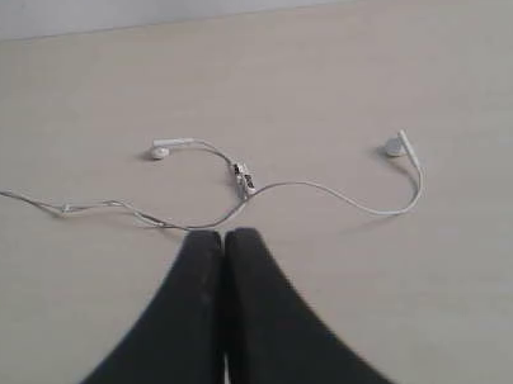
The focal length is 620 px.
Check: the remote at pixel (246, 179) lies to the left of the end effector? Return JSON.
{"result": false}
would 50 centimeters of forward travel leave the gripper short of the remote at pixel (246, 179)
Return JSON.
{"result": false}
